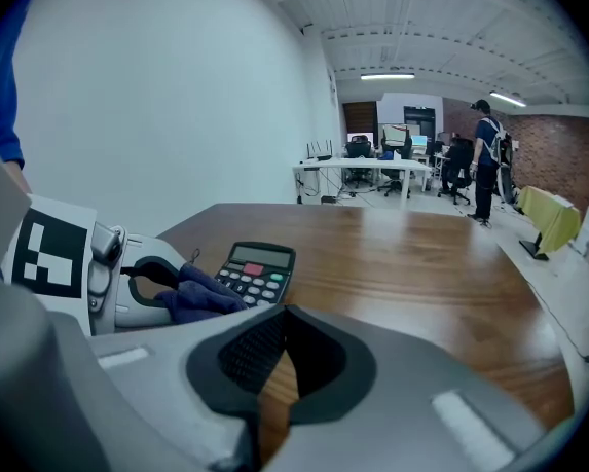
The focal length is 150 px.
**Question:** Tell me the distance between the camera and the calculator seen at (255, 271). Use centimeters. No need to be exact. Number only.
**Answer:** 23

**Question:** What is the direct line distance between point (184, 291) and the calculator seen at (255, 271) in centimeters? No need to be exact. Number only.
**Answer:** 12

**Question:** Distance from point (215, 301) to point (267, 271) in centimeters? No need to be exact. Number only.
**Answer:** 10

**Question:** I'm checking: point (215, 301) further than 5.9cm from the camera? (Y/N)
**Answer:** Y.

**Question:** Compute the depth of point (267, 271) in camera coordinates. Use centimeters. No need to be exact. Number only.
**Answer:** 23

